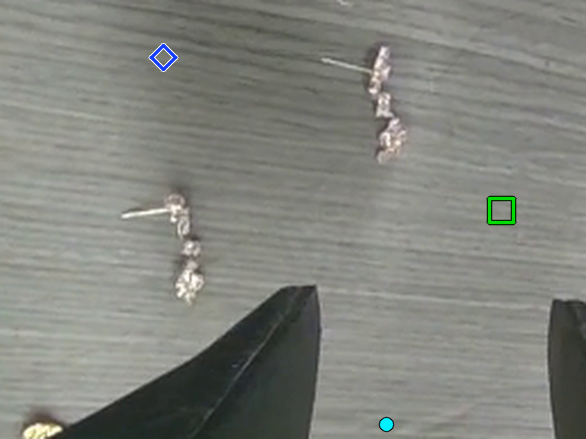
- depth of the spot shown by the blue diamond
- 19.6 centimetres.
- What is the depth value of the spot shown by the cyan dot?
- 23.6 centimetres.
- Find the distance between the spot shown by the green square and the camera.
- 21.9 centimetres.
